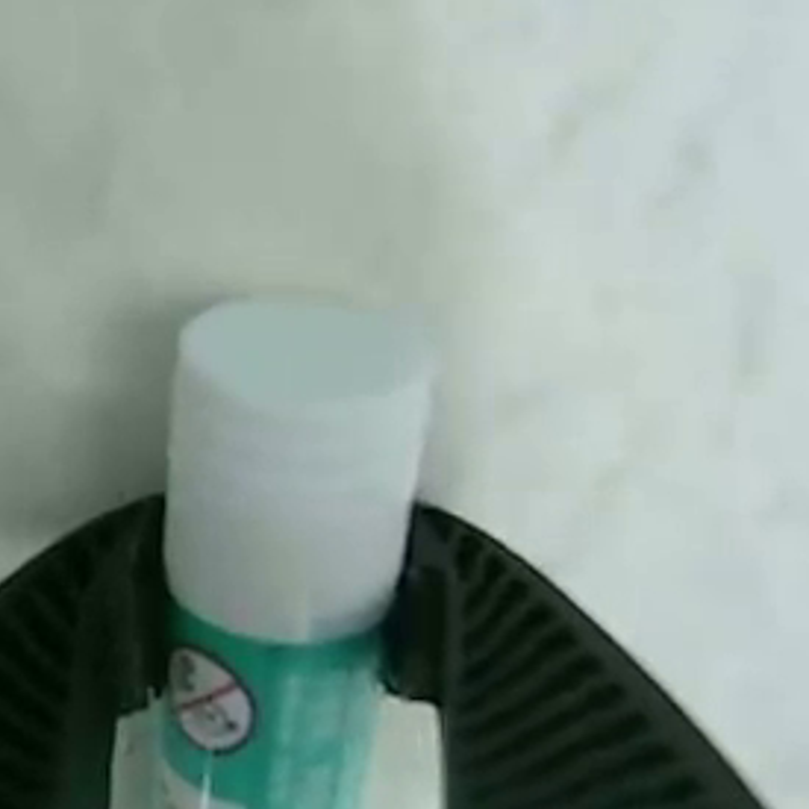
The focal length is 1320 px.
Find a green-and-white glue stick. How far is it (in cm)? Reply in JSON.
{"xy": [292, 413], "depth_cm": 11.0}
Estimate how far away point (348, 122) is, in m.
0.129
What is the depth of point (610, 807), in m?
0.095
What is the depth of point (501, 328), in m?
0.139
